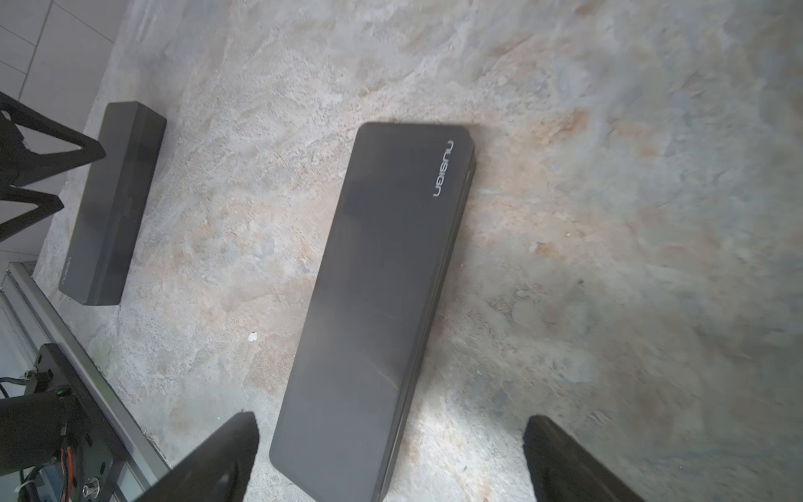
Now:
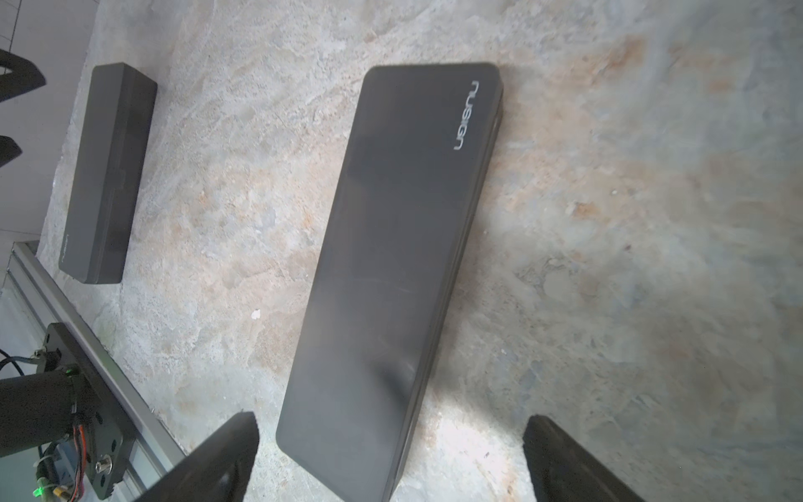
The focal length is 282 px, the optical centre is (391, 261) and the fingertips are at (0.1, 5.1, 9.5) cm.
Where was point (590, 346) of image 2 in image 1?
[552, 367]
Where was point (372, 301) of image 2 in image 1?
[362, 326]
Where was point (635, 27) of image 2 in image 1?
[581, 101]
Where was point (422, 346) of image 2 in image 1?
[407, 363]
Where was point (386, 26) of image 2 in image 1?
[377, 85]
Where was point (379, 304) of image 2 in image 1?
[368, 328]
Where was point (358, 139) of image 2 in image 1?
[351, 183]
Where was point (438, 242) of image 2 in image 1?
[419, 274]
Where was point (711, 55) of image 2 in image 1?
[639, 127]
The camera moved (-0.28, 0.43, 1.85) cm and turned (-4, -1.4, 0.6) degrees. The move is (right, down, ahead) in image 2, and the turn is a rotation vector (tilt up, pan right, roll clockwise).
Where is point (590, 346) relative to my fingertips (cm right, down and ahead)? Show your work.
Match in image 1: (552, 367)
Lens distortion: small
With the camera's turn undone = (552, 367) rotated by (4, 1.4, -0.6) degrees = (558, 345)
Parallax in x = 558 - 590 = -32 px
Pixels from centre = 558 - 391 = 167 px
Depth = (focal length * move right - pixels from centre * move ahead) / parallax = (282 * (-0.28) - 167 * 1.85) / (-32) = (-78.96 - 308.95) / (-32) = -387.91 / (-32) = 12.1 cm
Right of the camera: about 8.6 cm
Down from the camera: about 3.4 cm
From the fingertips = (right, down, depth) - fingertips = (8.6, 3.4, 12.1) - (0.1, 5.1, 9.5) = (8.5, -1.7, 2.6) cm
Would closing now pinch that exact spot? no
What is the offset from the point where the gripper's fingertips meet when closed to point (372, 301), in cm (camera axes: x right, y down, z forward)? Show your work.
Match in image 1: (362, 326)
Lens distortion: small
With the camera's turn undone = (362, 326) rotated by (4, 1.4, -0.6) degrees = (370, 306)
Parallax in y = 306 - 301 = 5 px, too small to triangulate
Depth by eye: about 14.2 cm
Right of the camera = (x - centre x) * depth / focal length = (372 - 391) * 14.2 / 282 = -1.0 cm
Down from the camera = (y - centre y) * depth / focal length = (301 - 261) * 14.2 / 282 = 2.0 cm
From the fingertips = (right, down, depth) - fingertips = (-1.0, 2.0, 14.2) - (0.1, 5.1, 9.5) = (-1.1, -3.1, 4.7) cm
Would closing now pinch that exact spot? no
